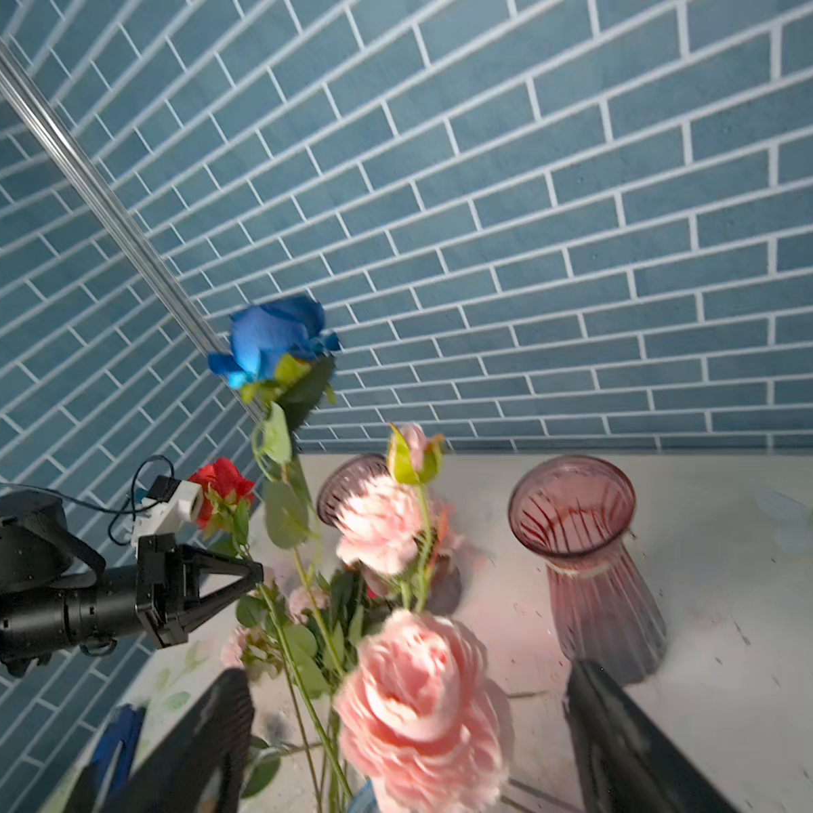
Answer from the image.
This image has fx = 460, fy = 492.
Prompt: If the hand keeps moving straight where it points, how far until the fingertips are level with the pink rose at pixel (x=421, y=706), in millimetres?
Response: 54

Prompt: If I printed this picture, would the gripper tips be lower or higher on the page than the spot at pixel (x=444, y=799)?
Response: higher

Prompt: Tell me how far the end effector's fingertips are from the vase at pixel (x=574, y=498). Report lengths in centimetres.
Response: 34

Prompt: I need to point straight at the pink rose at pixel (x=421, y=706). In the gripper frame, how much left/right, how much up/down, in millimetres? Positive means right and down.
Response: [9, 88]

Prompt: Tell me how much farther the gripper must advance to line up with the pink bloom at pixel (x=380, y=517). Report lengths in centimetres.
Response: 14

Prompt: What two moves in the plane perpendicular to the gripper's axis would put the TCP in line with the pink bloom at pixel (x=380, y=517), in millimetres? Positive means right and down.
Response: [-9, 69]

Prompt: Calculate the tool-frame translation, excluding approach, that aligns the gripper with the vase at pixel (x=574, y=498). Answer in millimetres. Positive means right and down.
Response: [155, 147]

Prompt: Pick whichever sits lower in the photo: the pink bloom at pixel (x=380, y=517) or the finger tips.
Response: the finger tips

